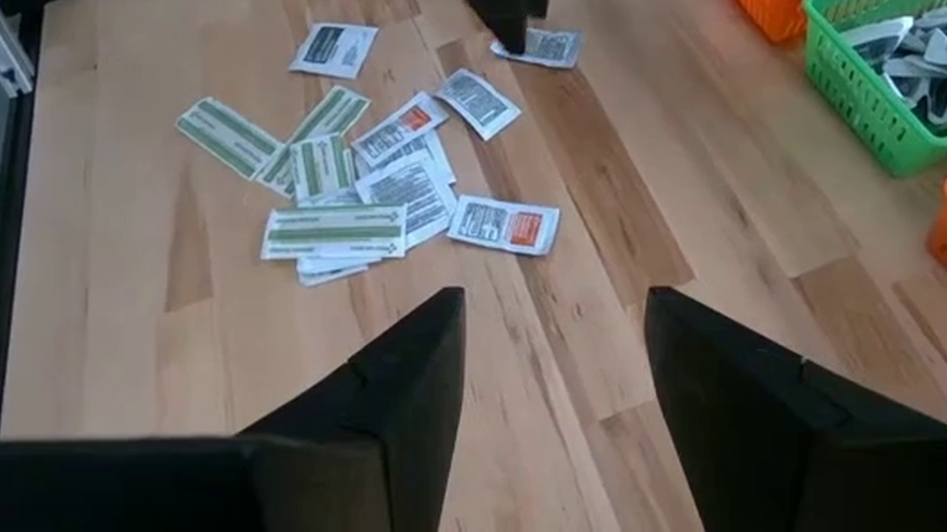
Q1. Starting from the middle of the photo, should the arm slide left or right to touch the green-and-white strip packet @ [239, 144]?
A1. Left.

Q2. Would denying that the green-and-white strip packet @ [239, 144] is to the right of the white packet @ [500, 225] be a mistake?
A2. No.

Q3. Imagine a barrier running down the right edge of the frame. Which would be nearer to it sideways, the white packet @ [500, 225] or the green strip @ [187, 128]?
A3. The white packet.

